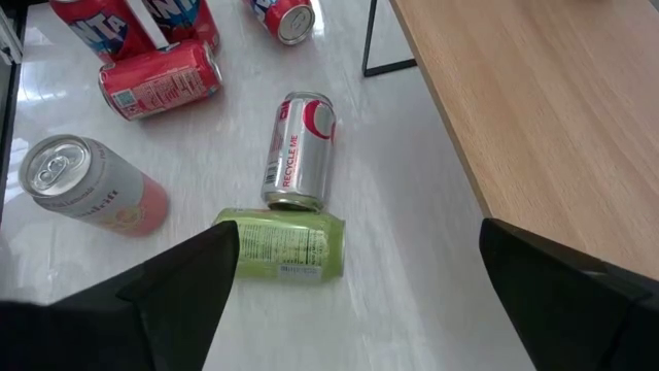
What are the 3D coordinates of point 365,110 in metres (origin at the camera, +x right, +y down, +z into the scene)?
(0.045, -0.091, 0.407)

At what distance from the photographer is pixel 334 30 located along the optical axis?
0.45m

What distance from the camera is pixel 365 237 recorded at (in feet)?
1.16

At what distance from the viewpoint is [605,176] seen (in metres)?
0.21

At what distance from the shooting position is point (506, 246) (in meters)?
0.09

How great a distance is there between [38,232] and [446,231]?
1.460 feet

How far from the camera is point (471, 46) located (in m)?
0.26

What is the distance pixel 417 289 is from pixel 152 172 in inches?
12.63

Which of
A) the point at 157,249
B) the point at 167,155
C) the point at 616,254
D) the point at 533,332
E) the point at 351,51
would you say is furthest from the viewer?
the point at 351,51

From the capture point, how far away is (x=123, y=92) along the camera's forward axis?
0.35 m

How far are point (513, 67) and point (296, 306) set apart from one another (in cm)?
28.2

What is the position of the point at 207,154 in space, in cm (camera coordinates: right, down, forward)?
(-14.2, -3.7, 39.2)

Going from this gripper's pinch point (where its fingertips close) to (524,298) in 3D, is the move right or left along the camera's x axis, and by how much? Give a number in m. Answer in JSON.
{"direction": "right", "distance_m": 0.040}

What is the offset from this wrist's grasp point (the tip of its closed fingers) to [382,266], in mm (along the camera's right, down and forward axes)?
(45, 65, 233)

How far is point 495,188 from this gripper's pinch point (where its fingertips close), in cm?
14.5

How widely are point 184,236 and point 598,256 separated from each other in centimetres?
35.6

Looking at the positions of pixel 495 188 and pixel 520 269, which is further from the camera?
pixel 495 188

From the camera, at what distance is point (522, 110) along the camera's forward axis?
23.4 cm

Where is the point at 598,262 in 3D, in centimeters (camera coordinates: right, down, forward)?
(6.1, 1.7, 7.4)

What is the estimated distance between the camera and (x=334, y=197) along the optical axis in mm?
370

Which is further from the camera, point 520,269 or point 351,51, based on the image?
point 351,51

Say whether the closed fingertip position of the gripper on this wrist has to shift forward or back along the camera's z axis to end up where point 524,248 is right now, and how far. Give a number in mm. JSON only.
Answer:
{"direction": "back", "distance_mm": 24}

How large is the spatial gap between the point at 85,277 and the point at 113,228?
8.0 centimetres

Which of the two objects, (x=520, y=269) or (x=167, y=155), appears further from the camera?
(x=167, y=155)

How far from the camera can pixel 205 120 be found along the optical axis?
1.338 ft

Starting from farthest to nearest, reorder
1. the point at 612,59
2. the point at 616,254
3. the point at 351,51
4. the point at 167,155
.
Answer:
1. the point at 351,51
2. the point at 167,155
3. the point at 612,59
4. the point at 616,254

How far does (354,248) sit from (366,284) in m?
0.04
